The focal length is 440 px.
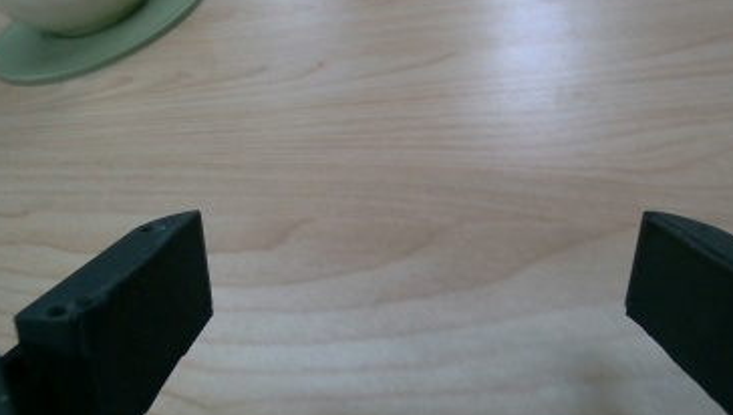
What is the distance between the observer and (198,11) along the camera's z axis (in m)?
0.288

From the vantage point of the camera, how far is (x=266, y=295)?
0.483ft

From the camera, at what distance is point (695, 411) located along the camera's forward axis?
101 mm

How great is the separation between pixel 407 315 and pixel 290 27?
187 millimetres

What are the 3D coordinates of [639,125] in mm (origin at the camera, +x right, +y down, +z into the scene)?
(99, -29, 153)

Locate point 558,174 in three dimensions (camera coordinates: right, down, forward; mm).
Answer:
(67, -12, 149)

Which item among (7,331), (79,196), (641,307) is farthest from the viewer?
(79,196)

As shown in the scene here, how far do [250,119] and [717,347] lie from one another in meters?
0.187

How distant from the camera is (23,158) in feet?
0.749

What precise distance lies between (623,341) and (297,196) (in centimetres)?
11.7

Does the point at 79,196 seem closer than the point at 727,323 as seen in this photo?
No

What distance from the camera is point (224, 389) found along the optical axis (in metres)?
0.131

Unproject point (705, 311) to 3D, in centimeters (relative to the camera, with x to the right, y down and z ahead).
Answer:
(5.8, 1.8, 7.2)

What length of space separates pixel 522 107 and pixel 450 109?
1.13 inches

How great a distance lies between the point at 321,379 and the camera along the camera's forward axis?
12.6 cm

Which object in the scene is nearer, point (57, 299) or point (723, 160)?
point (57, 299)

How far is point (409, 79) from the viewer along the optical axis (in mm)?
197

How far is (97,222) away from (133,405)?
0.464 ft

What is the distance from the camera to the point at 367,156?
0.573 ft

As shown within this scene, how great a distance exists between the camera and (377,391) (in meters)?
0.121

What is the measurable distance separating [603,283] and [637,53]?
0.109 m

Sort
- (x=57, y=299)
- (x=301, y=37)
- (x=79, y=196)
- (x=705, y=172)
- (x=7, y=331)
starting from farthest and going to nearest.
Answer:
(x=301, y=37) > (x=79, y=196) > (x=7, y=331) > (x=705, y=172) > (x=57, y=299)

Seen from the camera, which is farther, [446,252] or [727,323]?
[446,252]
